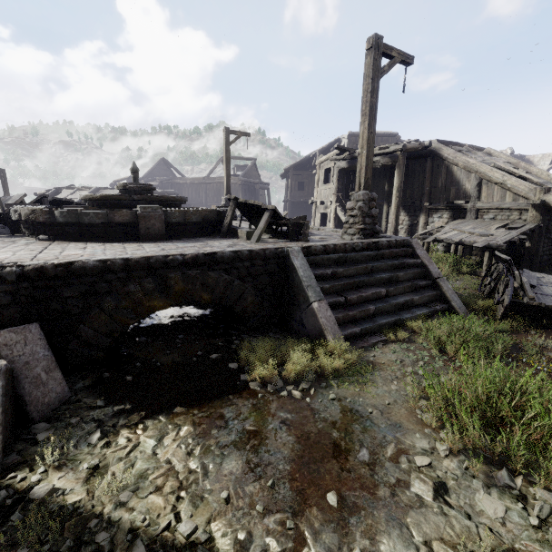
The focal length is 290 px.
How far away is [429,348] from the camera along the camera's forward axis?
16.7 ft

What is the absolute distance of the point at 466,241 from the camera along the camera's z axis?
10743mm

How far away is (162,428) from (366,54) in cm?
865

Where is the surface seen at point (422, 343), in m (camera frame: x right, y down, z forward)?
(2.62, 1.20, 5.17)

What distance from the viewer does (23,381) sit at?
337cm

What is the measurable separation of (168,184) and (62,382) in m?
37.1

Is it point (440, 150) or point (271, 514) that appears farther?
point (440, 150)

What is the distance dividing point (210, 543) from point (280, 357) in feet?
8.64

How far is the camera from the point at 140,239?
6.93 m

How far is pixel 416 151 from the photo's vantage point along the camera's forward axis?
14.4m

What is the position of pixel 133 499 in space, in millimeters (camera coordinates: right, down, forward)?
(-1182, 1860, 2474)

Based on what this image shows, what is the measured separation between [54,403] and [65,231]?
470 cm

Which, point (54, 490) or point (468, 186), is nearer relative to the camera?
point (54, 490)

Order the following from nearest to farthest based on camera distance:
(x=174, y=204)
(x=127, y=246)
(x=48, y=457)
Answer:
(x=48, y=457) < (x=127, y=246) < (x=174, y=204)

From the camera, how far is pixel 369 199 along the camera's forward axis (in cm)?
745

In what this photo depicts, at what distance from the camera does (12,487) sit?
2.57 metres

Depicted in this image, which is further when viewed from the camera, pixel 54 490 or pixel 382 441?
pixel 382 441

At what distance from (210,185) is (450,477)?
36506 mm

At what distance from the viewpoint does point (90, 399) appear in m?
3.69

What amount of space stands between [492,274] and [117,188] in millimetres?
11464

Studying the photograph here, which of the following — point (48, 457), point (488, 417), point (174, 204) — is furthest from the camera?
point (174, 204)

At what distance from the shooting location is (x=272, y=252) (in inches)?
216

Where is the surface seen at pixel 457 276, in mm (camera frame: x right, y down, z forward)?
(6332, 3, 10069)
